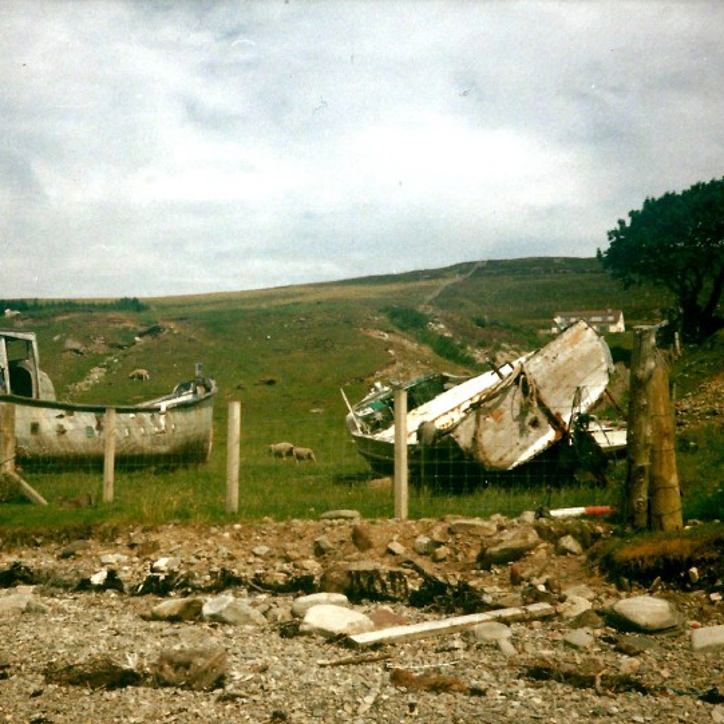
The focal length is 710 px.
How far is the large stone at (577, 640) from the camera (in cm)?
481.2
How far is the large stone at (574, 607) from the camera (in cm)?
548.4
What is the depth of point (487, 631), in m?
5.023
